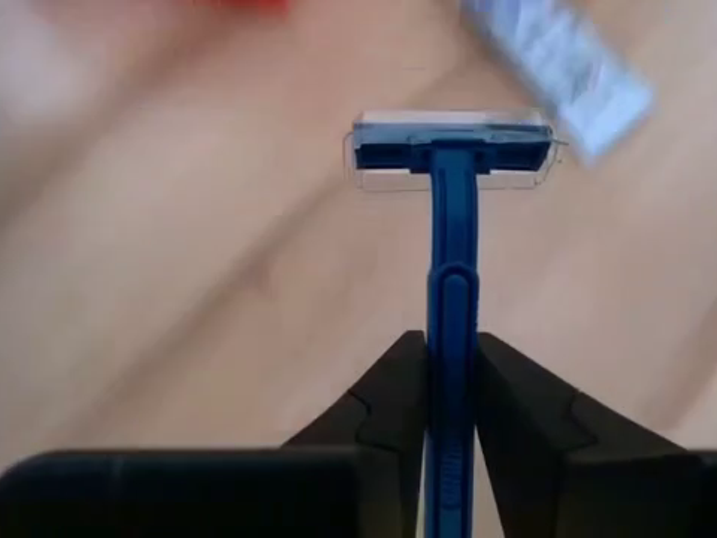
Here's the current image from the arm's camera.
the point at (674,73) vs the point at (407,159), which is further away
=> The point at (674,73).
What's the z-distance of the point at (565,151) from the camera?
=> 0.168 metres.
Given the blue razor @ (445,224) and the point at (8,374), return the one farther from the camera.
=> The point at (8,374).
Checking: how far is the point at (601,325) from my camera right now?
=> 0.152 metres.
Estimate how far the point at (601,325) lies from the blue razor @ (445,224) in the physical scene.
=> 0.090 metres.
